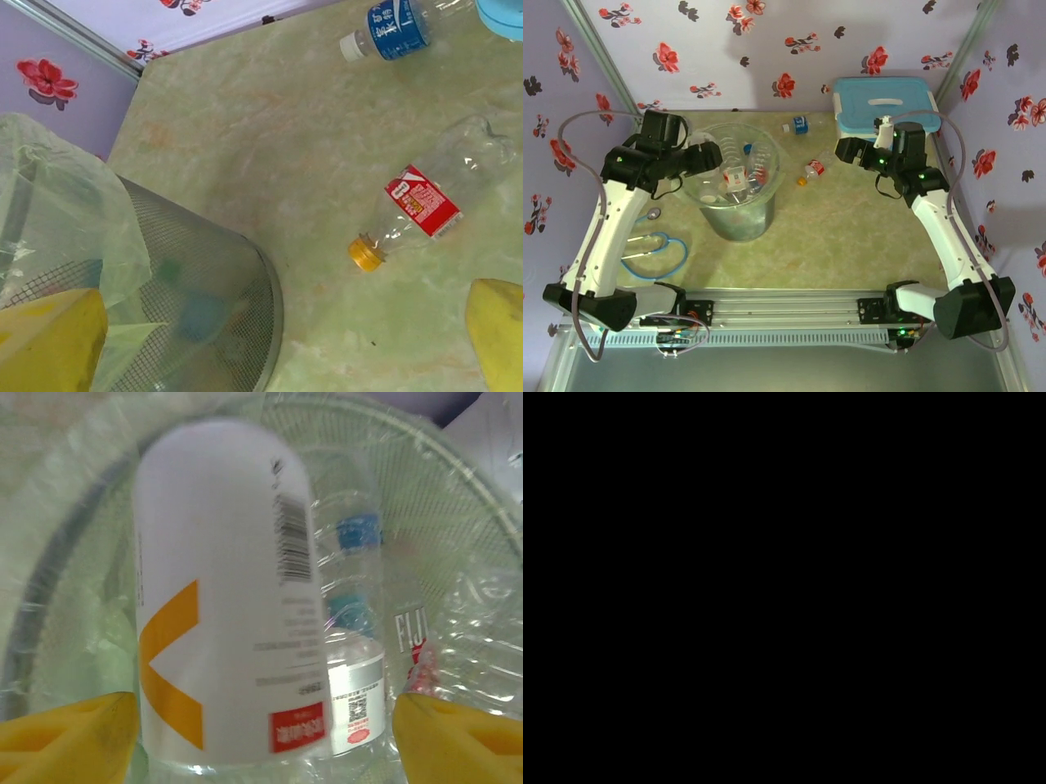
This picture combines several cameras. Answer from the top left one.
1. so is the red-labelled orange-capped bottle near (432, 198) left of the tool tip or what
No.
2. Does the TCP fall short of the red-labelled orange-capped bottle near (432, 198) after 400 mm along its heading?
No.
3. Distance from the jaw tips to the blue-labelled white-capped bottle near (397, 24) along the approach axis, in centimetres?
35.5 cm.
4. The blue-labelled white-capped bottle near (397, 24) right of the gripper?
Yes.
